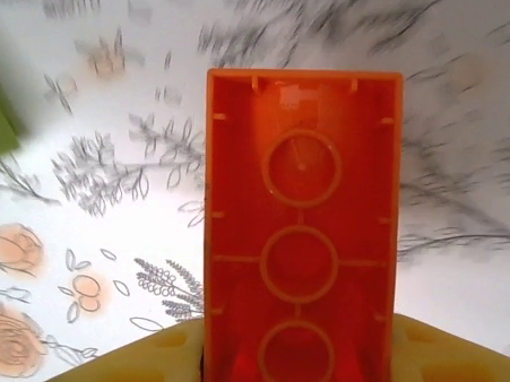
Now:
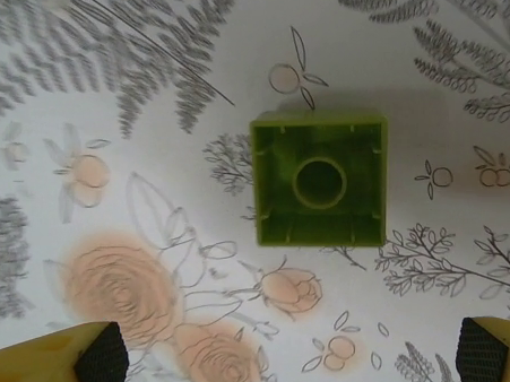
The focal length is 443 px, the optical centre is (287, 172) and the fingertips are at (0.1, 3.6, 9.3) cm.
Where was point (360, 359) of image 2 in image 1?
[108, 292]
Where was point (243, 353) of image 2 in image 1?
[14, 324]
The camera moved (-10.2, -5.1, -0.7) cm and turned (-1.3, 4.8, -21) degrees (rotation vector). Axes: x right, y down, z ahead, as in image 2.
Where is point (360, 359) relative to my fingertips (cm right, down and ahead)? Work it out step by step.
Same point in image 1: (108, 292)
Lens distortion: small
Without the rotation = (108, 292) rotated by (1.3, -4.8, 21) degrees = (34, 205)
Parallax in x = 34 - 360 = -326 px
Pixels from centre = 34 - 287 = -253 px
Depth = (focal length * move right - pixels from centre * move ahead) / parallax = (443 * (-10.2) - (-253) * (-0.7)) / (-326) = (-4518.6 - 177.1) / (-326) = -4695.7 / (-326) = 14.4 cm
Right of the camera = (x - centre x) * depth / focal length = (360 - 287) * 14.4 / 443 = 2.4 cm
Down from the camera = (y - centre y) * depth / focal length = (359 - 172) * 14.4 / 443 = 6.1 cm
Offset = (right, down, depth) - fingertips = (2.4, 6.1, 14.4) - (0.1, 3.6, 9.3) = (2.3, 2.5, 5.1) cm
Between the fingers? no
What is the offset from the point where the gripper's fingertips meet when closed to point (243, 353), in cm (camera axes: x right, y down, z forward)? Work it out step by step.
Same point in image 1: (14, 324)
Lens distortion: small
Without the rotation = (14, 324) rotated by (1.3, -4.8, 21) degrees = (-76, 201)
Parallax in x = -76 - 243 = -319 px
Pixels from centre = -76 - 287 = -363 px
Depth = (focal length * move right - pixels from centre * move ahead) / parallax = (443 * (-10.2) - (-363) * (-0.7)) / (-319) = (-4518.6 - 254.1) / (-319) = -4772.7 / (-319) = 15.0 cm
Right of the camera = (x - centre x) * depth / focal length = (243 - 287) * 15.0 / 443 = -1.5 cm
Down from the camera = (y - centre y) * depth / focal length = (353 - 172) * 15.0 / 443 = 6.1 cm
Offset = (right, down, depth) - fingertips = (-1.5, 6.1, 15.0) - (0.1, 3.6, 9.3) = (-1.6, 2.5, 5.7) cm
Between the fingers? no
